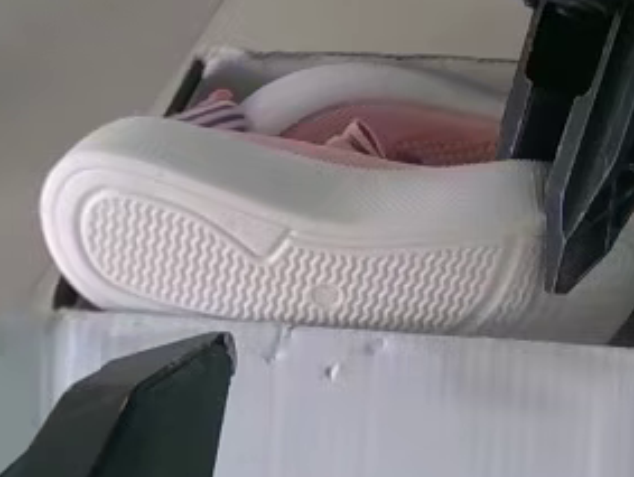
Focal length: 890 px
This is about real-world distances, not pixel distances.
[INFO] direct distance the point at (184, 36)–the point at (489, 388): 29.6 centimeters
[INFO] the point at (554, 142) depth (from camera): 24.1 centimeters
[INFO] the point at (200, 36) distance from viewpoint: 44.8 centimeters
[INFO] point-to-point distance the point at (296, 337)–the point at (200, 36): 26.1 centimeters
